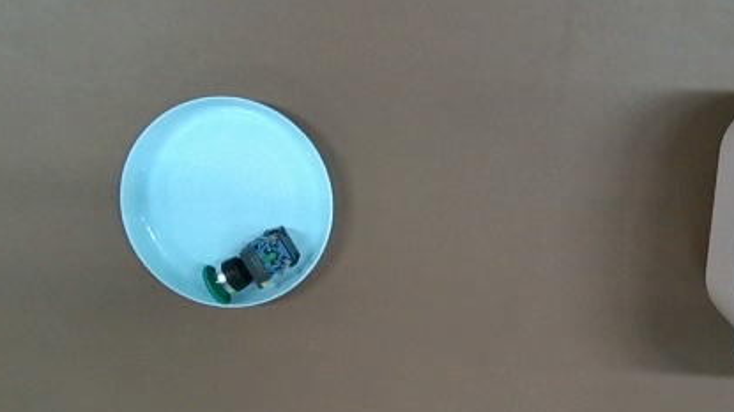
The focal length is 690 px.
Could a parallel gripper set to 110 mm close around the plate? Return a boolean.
false
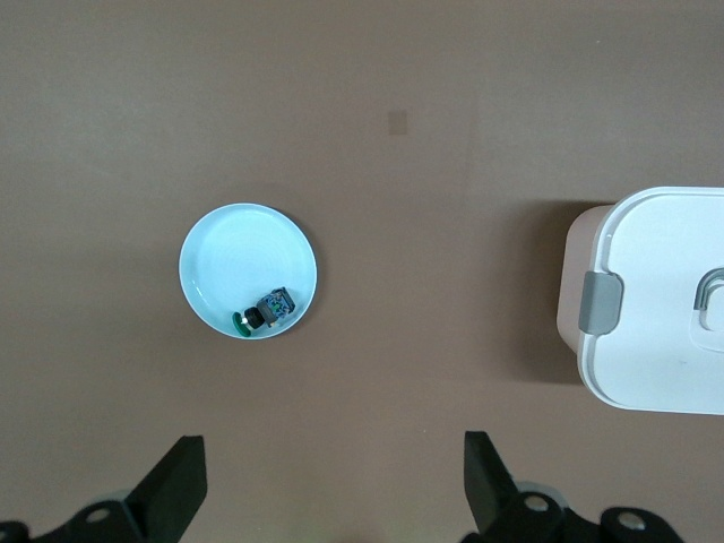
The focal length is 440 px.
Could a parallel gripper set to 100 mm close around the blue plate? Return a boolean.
false
